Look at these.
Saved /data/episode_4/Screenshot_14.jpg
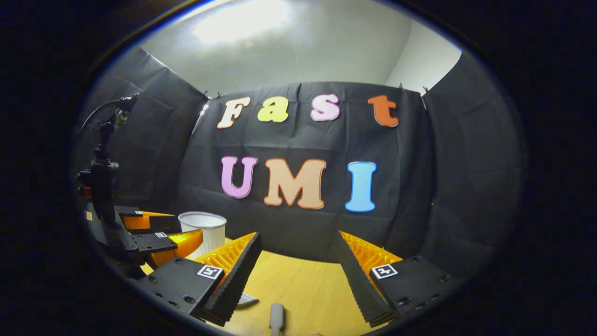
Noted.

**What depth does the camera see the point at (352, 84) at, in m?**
approximately 0.589 m

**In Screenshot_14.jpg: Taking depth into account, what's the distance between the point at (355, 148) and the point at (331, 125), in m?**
approximately 0.148 m

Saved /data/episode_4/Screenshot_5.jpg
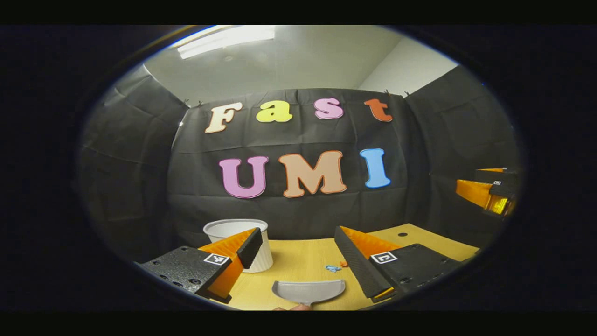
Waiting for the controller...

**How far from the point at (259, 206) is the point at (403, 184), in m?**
approximately 0.870 m

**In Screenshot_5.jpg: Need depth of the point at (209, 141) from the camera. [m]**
approximately 0.835 m

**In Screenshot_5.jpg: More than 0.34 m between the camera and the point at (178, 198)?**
yep

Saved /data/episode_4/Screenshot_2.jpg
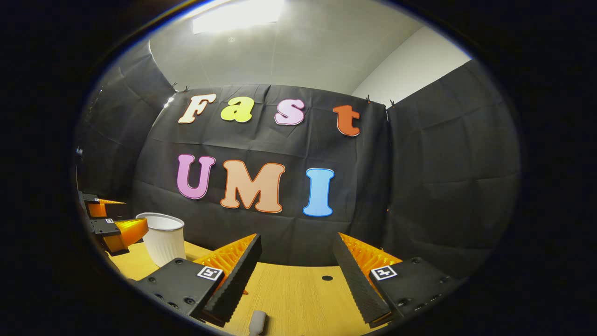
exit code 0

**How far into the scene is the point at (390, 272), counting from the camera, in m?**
approximately 0.061 m

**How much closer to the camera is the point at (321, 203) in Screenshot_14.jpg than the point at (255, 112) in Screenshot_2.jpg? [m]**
0.269 m

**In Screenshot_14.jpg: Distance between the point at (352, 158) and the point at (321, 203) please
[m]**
approximately 0.214 m

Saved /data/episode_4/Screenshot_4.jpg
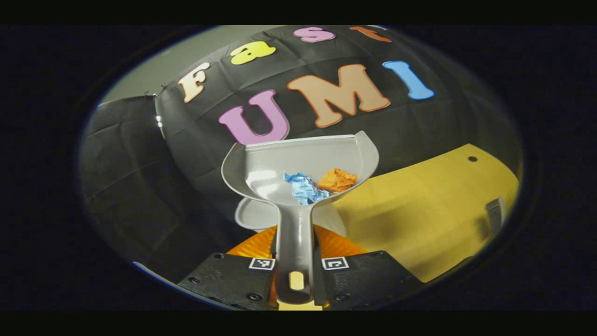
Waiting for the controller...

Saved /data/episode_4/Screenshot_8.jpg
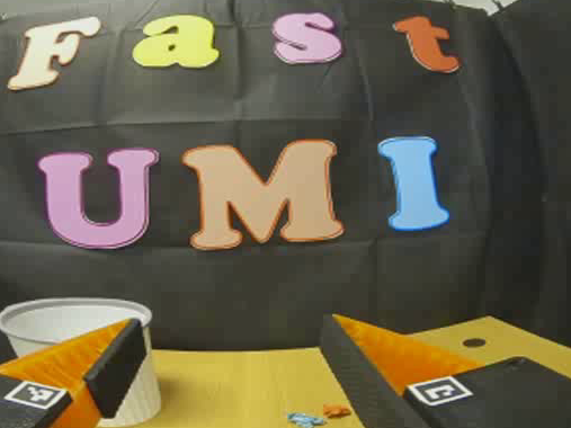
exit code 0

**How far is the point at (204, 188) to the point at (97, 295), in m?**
approximately 0.391 m

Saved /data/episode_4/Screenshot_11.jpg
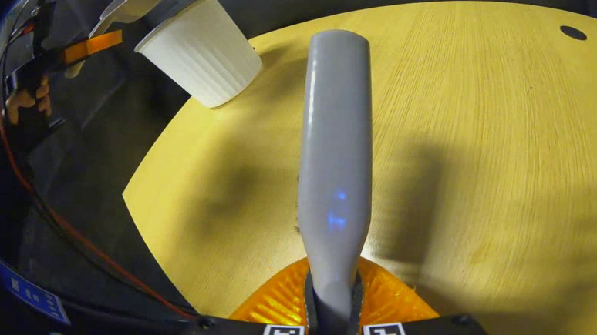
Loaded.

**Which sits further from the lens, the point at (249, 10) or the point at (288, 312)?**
the point at (249, 10)

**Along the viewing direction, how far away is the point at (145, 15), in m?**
approximately 0.576 m

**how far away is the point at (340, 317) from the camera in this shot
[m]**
approximately 0.090 m

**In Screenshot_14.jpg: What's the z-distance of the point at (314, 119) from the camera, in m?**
approximately 0.604 m

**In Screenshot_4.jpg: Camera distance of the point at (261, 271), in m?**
approximately 0.059 m

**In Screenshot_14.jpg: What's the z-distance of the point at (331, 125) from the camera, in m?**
approximately 0.578 m

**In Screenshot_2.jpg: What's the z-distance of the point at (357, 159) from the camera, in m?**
approximately 0.775 m

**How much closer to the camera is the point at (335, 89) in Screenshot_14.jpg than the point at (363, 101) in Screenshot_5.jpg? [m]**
0.242 m

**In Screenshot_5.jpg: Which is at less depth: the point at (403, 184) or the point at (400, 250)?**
the point at (400, 250)

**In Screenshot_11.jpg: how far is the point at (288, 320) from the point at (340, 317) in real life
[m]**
approximately 0.024 m

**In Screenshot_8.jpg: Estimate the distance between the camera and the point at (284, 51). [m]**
approximately 0.826 m

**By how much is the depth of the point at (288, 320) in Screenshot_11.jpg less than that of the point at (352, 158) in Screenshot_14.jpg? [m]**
0.446 m

